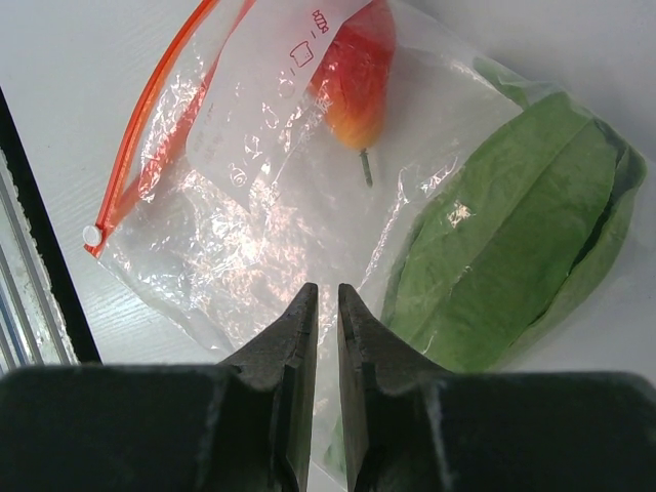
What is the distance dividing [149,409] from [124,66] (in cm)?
32.4

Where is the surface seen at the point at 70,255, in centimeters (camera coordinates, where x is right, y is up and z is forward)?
(-21.3, -0.8, 32.3)

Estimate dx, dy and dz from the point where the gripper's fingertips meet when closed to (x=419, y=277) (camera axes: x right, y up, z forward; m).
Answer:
(0.045, 0.002, 0.045)

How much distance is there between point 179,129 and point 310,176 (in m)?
0.082

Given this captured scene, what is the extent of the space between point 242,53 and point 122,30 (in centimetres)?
14.7

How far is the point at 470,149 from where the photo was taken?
0.718ft

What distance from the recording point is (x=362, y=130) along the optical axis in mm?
215

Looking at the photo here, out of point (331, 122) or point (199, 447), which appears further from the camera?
point (331, 122)

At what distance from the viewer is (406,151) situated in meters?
0.232

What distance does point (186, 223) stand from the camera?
0.284 meters

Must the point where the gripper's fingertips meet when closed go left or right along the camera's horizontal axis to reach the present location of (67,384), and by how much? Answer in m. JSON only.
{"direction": "left", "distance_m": 0.020}

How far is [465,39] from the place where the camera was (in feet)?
0.713

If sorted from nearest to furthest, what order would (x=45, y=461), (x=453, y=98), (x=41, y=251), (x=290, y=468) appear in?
(x=45, y=461) < (x=290, y=468) < (x=453, y=98) < (x=41, y=251)

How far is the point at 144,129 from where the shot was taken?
245mm

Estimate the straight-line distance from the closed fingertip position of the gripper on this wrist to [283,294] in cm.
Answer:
12.1

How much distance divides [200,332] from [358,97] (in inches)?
7.67

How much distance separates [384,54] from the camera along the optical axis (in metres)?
0.197

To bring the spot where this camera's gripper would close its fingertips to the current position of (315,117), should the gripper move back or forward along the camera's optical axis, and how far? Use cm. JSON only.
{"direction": "forward", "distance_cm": 4.8}

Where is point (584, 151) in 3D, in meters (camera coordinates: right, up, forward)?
(0.105, 0.039, 0.164)

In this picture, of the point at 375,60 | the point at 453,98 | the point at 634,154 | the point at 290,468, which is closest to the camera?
the point at 290,468

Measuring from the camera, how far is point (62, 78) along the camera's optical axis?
308 millimetres

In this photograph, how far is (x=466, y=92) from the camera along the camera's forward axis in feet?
0.719

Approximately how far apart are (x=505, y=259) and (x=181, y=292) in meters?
0.221

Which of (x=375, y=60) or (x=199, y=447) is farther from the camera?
(x=375, y=60)

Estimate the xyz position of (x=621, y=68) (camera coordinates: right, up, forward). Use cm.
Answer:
(14.4, 8.8, 19.7)

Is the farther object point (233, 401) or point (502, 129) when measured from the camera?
point (502, 129)

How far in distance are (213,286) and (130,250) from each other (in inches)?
3.00
